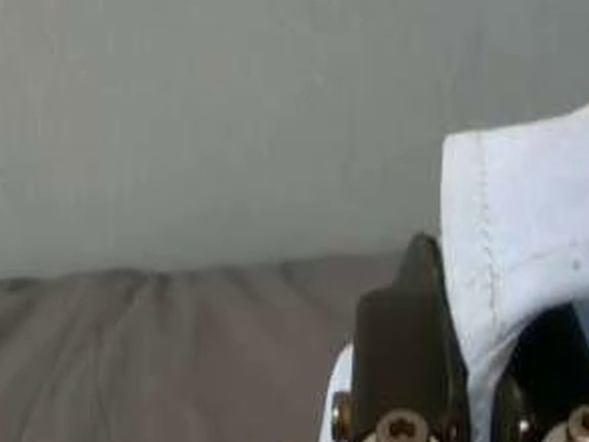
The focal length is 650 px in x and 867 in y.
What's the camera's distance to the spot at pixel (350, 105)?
20.9 inches

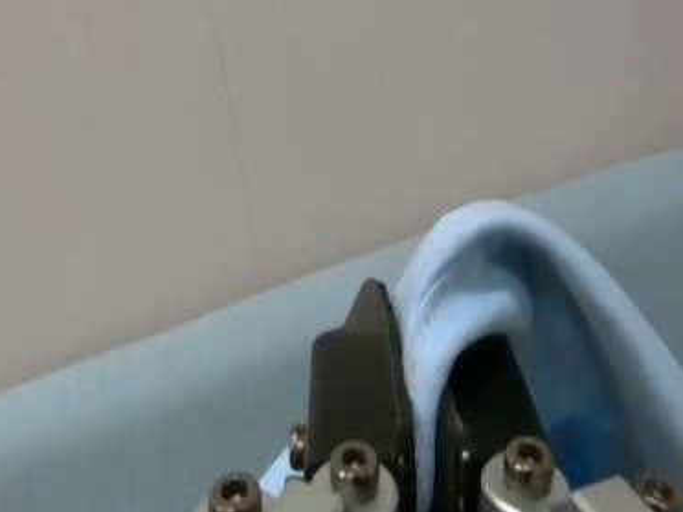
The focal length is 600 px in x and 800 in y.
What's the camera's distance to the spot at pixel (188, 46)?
26.0 inches

